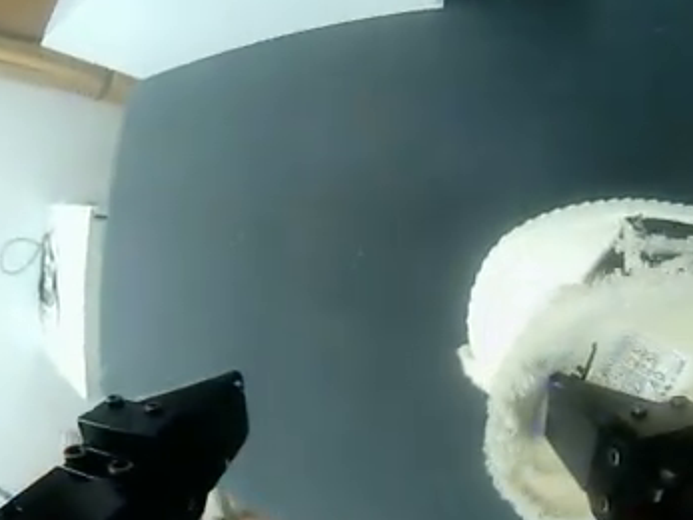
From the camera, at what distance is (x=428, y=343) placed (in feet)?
0.71

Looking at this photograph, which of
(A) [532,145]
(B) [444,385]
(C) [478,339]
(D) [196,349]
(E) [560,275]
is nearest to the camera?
(E) [560,275]

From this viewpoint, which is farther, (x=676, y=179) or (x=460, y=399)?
(x=460, y=399)

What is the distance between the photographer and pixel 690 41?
0.452ft

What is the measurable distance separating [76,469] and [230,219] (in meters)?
0.26

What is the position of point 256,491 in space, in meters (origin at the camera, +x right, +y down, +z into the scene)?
(-0.074, 0.180, 0.291)

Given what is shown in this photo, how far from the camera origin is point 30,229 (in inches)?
38.93

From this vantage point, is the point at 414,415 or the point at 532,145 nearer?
the point at 532,145

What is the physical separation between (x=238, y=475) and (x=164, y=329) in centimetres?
14.6

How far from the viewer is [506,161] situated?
0.644 feet

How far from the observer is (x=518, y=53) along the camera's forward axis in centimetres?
19.3

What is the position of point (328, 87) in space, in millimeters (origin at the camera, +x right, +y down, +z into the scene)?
(-14, -113, 263)

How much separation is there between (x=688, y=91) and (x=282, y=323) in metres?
0.27

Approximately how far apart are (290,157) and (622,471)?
0.26 metres

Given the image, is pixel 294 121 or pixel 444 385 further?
pixel 294 121

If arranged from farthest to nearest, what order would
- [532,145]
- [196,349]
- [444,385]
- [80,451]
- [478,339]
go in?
1. [196,349]
2. [444,385]
3. [532,145]
4. [478,339]
5. [80,451]

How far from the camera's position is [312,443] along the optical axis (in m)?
0.26

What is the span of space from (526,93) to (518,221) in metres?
0.07

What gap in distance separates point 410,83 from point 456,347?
0.15 metres

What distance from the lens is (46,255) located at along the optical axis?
3.192 feet

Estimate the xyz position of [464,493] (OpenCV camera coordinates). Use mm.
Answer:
(61, 129, 200)

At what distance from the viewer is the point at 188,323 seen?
1.107ft

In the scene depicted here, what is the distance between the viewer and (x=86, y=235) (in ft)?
2.57
